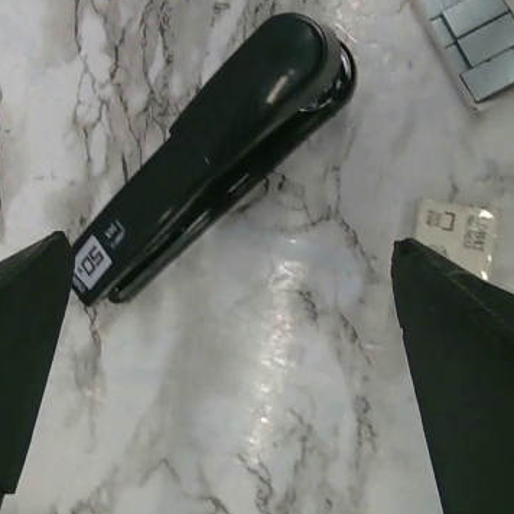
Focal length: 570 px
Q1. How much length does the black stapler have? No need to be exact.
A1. around 14 centimetres

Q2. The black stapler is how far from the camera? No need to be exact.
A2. around 20 centimetres

